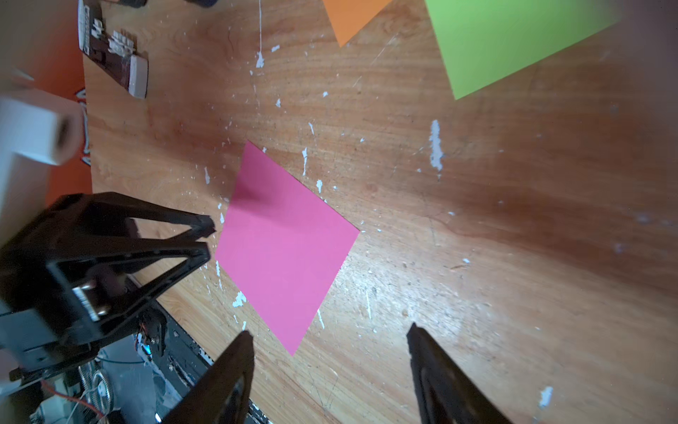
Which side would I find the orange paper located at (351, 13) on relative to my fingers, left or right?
right
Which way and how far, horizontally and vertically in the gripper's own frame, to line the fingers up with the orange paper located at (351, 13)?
1.2 cm right, then 12.7 cm up
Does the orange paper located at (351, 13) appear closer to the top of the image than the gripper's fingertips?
yes
